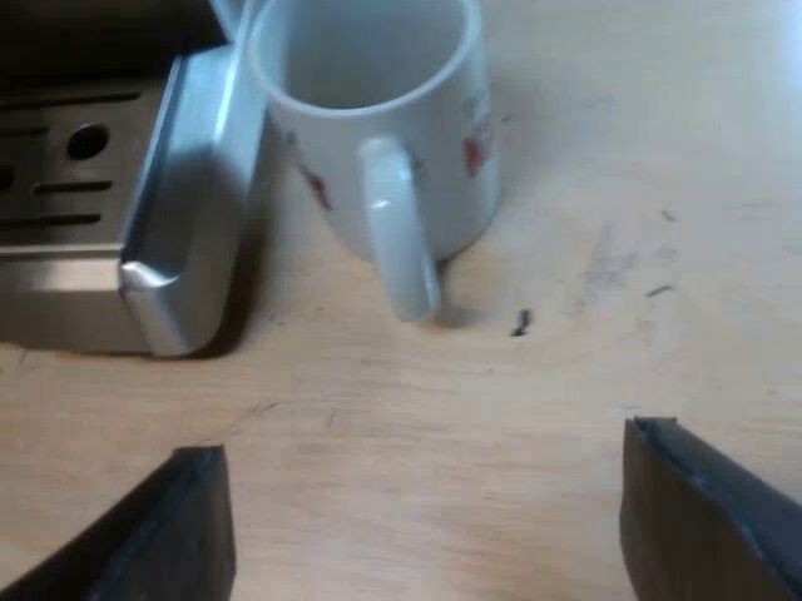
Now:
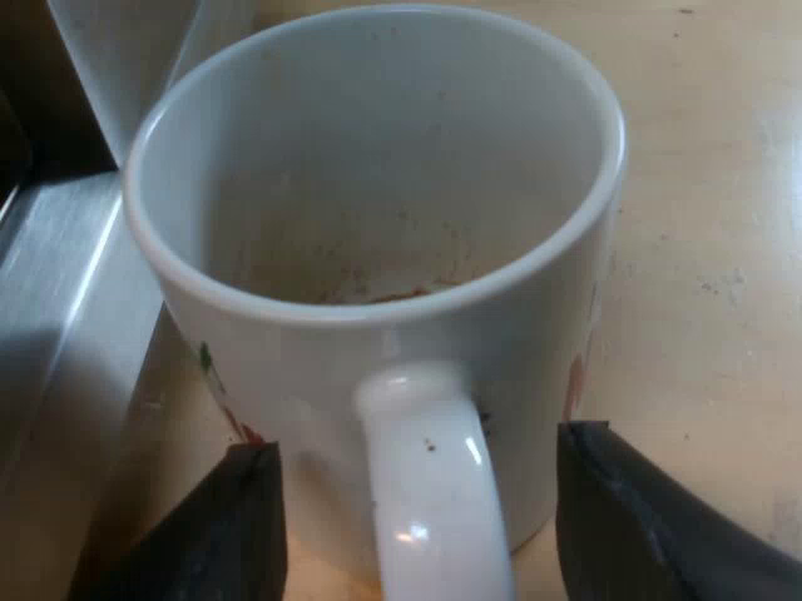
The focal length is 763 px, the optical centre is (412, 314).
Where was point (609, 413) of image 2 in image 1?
[523, 177]
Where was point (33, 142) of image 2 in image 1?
[184, 27]
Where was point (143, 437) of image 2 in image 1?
[259, 201]
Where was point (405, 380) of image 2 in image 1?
[377, 141]
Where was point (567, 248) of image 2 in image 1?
[447, 79]
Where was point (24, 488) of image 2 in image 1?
[211, 211]
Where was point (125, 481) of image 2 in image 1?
[252, 223]
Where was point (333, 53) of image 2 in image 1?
out of view
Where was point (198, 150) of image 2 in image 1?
[281, 35]
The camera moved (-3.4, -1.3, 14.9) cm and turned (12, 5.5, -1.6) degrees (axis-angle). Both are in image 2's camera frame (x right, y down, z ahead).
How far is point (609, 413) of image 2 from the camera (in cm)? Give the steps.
Same point in image 1: (523, 177)
Lens distortion: small
Without the rotation = (523, 177) rotated by (-12, -5.5, 1.6) degrees = (449, 341)
Parallax in x = 449 - 609 = -160 px
Pixels from centre = 449 - 412 = 37 px
Depth = (focal length * move right - pixels from centre * move ahead) / parallax = (763 * (-3.4) - 37 * 14.9) / (-160) = (-2594.2 - 551.3) / (-160) = -3145.5 / (-160) = 19.7 cm
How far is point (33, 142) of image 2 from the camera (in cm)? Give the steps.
Same point in image 1: (184, 27)
Lens distortion: small
Without the rotation = (184, 27) rotated by (-12, -5.5, 1.6) degrees = (123, 185)
Parallax in x = 123 - 33 = 90 px
Pixels from centre = 123 - 412 = -289 px
Depth = (focal length * move right - pixels from centre * move ahead) / parallax = (763 * (-3.4) - (-289) * 14.9) / 90 = (-2594.2 - (-4306.1)) / 90 = 1711.9 / 90 = 19.0 cm
